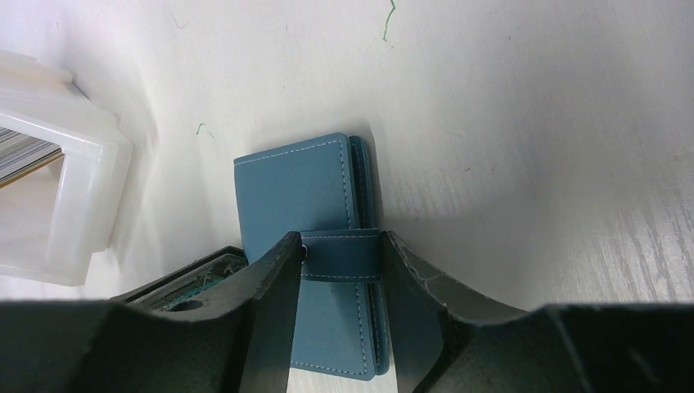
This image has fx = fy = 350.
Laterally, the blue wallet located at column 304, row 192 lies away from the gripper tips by 16 mm left.
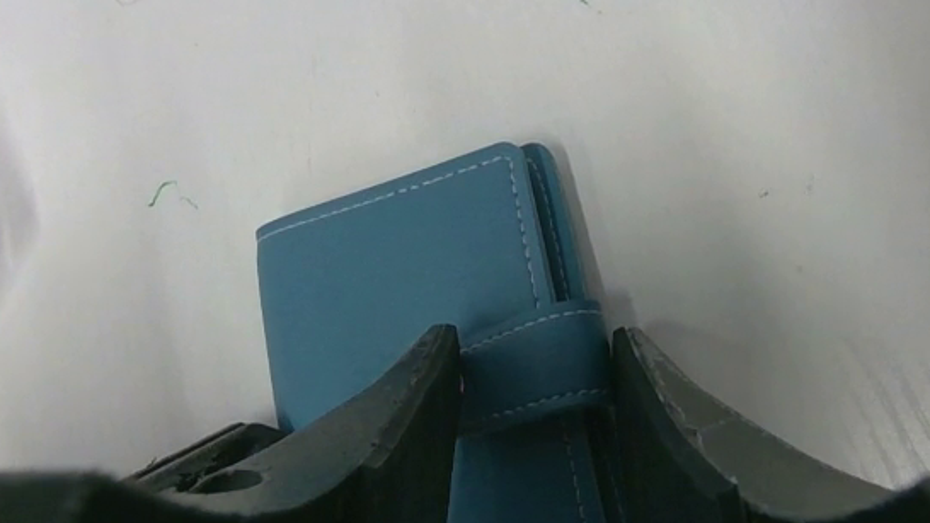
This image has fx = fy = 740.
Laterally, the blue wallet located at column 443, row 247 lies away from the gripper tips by 20 mm left.
